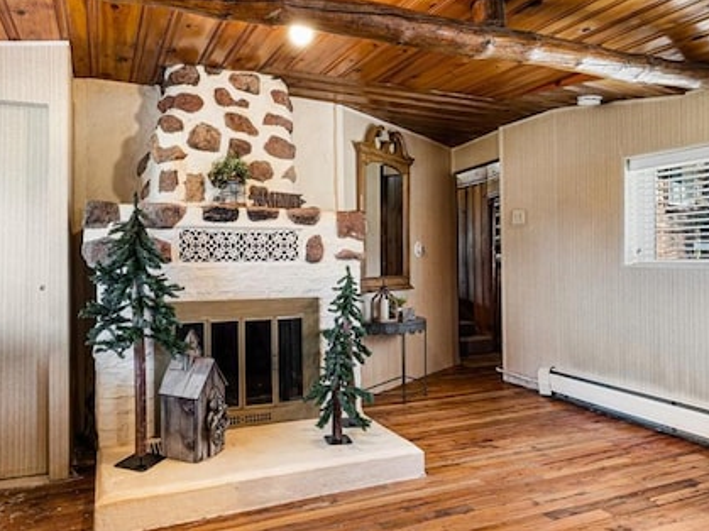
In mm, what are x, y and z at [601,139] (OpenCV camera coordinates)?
(1935, -1007, 4359)

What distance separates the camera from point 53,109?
2600 millimetres

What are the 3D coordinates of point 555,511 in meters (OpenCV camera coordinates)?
(0.96, 1.20, 2.62)

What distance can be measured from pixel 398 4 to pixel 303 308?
1.85 meters

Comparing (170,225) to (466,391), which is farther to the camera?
(466,391)

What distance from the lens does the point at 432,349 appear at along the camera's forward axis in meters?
5.44

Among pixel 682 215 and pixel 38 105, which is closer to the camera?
pixel 38 105

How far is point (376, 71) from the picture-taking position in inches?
137

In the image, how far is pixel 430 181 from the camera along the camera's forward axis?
5478 mm

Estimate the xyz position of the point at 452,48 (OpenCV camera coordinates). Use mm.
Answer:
(460, -1058, 2543)

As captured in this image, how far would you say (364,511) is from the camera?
2.49m

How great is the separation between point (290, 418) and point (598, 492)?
5.75 feet

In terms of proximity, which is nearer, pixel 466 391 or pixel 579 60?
pixel 579 60

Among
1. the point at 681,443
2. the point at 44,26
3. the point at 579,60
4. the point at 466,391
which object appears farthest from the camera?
the point at 466,391

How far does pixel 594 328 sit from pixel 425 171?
2.16 m

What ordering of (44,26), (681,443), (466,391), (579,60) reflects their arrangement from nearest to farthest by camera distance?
(44,26) < (579,60) < (681,443) < (466,391)

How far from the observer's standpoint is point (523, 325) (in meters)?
5.04

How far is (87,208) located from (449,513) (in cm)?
250

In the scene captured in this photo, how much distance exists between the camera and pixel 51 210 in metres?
2.60

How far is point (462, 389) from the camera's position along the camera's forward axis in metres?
4.83

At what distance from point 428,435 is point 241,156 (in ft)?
7.62

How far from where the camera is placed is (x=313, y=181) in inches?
162

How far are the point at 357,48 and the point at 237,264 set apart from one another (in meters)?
1.49
